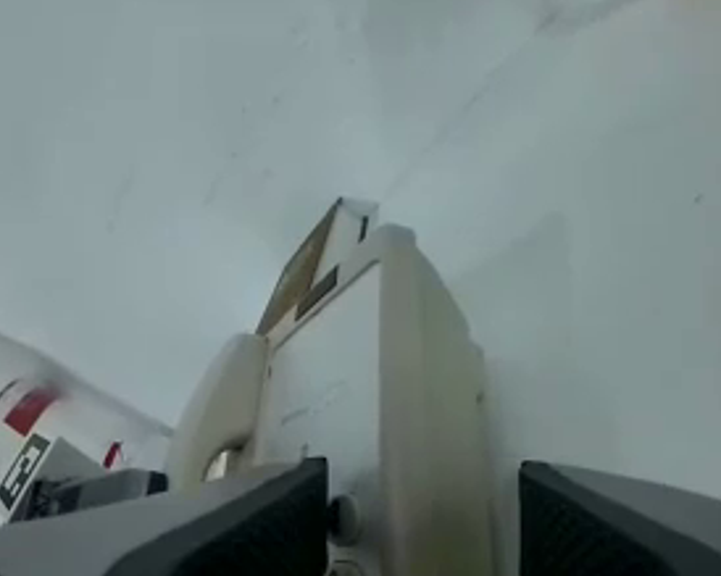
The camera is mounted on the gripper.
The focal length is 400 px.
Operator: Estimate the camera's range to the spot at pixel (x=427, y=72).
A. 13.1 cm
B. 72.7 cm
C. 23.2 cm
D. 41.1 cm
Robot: D
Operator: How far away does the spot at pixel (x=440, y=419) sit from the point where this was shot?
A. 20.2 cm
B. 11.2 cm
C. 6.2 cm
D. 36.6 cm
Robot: B
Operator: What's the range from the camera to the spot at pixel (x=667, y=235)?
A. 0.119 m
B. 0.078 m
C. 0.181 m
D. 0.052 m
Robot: A
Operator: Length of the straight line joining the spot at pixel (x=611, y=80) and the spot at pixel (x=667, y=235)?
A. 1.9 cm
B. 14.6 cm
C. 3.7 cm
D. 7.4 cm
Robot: B
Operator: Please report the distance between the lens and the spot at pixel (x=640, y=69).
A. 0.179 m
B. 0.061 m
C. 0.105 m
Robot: A
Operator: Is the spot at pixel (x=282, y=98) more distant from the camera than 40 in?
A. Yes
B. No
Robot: B
